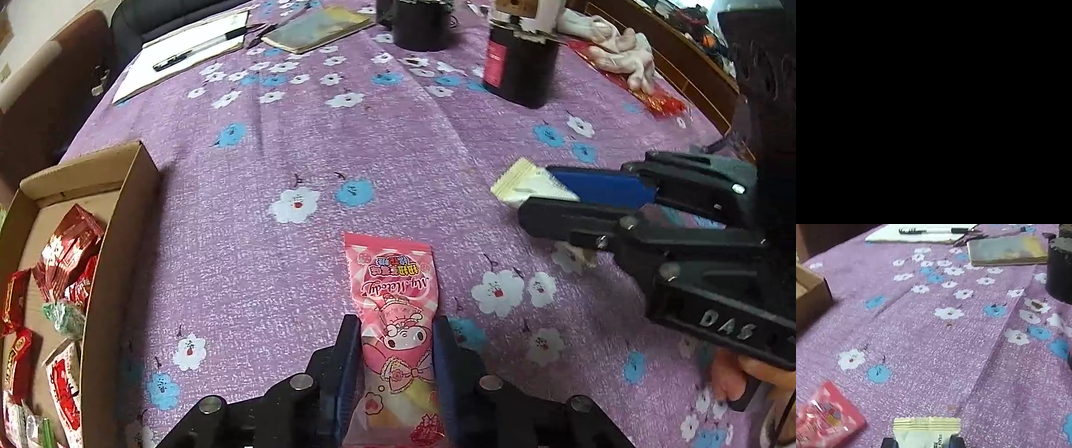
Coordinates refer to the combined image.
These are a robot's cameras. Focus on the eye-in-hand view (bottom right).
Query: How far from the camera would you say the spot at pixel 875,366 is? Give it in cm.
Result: 19.9 cm
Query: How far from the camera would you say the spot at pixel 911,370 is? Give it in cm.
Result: 19.0 cm
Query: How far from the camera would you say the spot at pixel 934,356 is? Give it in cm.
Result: 19.7 cm
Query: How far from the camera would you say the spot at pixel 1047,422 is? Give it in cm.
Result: 14.1 cm
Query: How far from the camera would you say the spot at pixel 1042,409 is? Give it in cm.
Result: 14.8 cm
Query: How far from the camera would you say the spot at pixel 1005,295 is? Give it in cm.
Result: 25.4 cm
